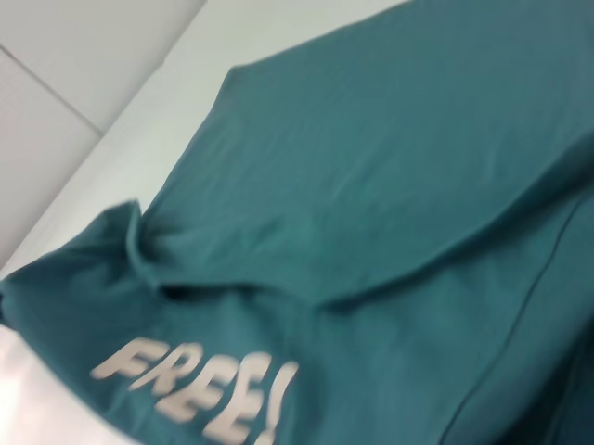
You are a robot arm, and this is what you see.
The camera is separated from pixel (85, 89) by 96.8 centimetres.
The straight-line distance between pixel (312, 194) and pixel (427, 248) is 13.5 centimetres.
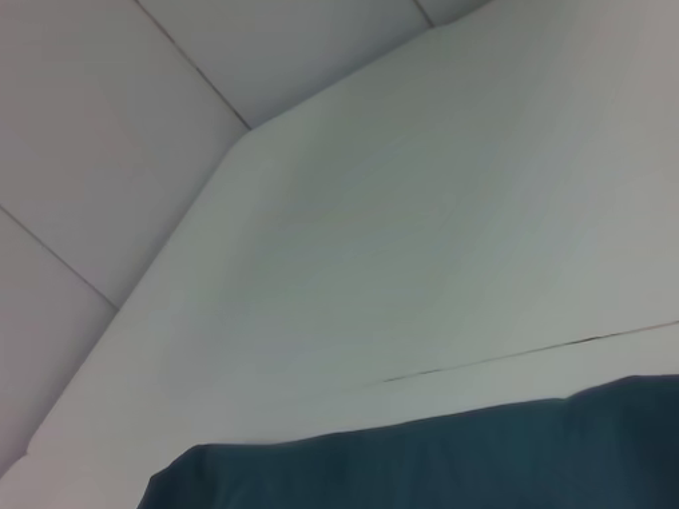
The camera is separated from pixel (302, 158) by 99.3 centimetres.
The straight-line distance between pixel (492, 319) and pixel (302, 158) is 52.7 centimetres.
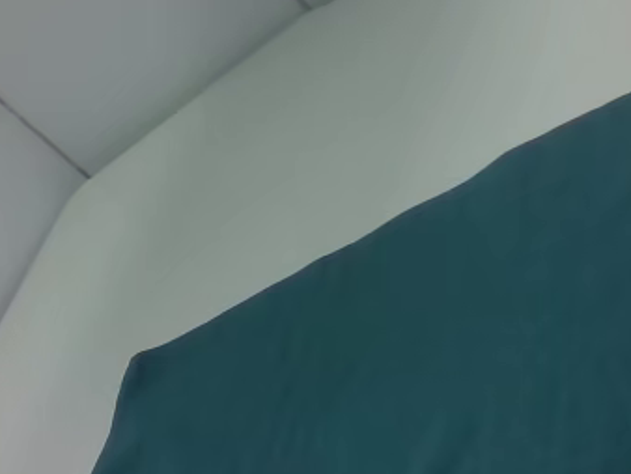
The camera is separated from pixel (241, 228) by 82.4 centimetres.
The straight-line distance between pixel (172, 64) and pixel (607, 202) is 72.3 centimetres.
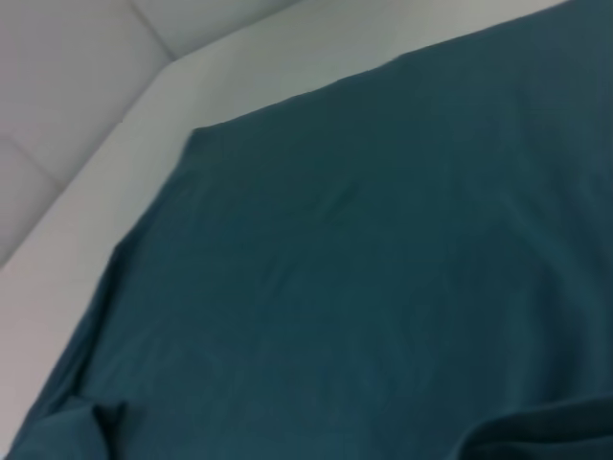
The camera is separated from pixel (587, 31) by 48.0 centimetres.
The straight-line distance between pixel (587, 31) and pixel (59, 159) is 83.3 centimetres.
